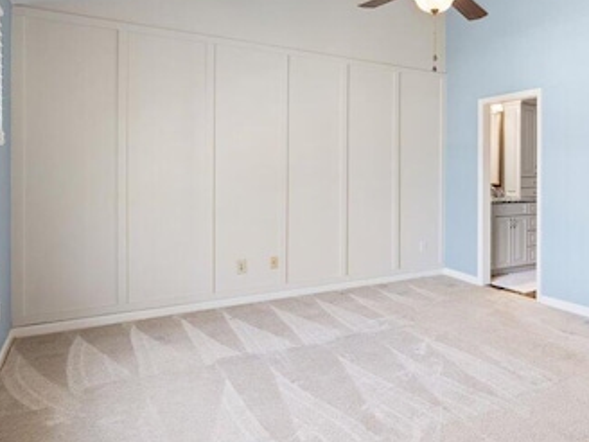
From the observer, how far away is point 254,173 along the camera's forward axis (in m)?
4.66

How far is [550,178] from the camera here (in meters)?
4.11

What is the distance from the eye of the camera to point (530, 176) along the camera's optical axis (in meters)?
6.00

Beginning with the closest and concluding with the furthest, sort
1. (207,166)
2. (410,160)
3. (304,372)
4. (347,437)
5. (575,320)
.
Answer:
(347,437) < (304,372) < (575,320) < (207,166) < (410,160)

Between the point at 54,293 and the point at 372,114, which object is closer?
the point at 54,293

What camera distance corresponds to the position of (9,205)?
399 centimetres

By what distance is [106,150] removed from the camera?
422cm

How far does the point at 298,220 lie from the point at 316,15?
196cm

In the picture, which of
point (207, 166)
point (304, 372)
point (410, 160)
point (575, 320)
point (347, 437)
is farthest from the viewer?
point (410, 160)

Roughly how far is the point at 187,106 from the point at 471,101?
2.80 meters

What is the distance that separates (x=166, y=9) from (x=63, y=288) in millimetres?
2280

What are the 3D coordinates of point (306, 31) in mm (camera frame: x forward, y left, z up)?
(4742, -133, 1792)

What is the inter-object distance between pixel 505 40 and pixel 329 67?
1.74m

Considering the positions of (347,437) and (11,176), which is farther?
(11,176)

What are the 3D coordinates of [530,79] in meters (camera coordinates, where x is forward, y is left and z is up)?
(4.24, -2.17, 1.30)

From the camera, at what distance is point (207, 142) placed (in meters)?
4.48

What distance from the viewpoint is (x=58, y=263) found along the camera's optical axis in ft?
13.8

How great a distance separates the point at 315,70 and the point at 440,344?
2784mm

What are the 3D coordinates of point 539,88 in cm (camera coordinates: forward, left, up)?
(415, -221, 119)

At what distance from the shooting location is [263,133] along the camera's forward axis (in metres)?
4.65

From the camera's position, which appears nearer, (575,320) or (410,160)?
(575,320)

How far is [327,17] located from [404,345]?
3.17 metres

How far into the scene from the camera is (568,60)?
384 centimetres
